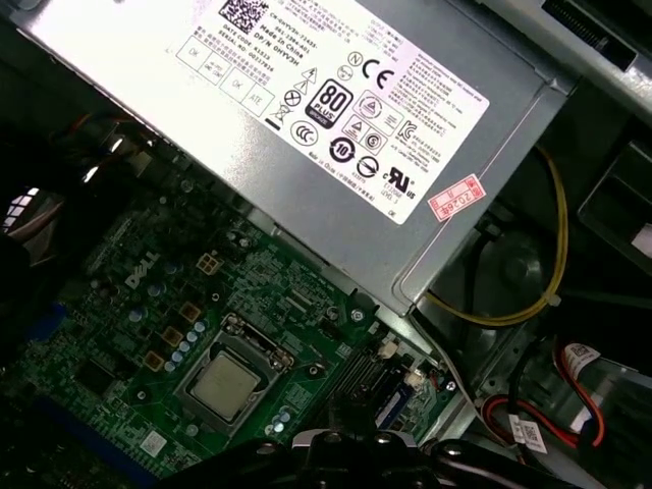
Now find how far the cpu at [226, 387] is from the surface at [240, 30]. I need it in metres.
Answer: 0.198 m.
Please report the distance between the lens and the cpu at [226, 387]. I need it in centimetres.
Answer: 24.1 cm.
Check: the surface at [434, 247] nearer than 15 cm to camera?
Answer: Yes.
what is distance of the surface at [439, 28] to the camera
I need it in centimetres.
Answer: 10.9 cm.
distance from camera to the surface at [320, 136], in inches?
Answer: 4.3 in.
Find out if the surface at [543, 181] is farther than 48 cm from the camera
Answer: No.
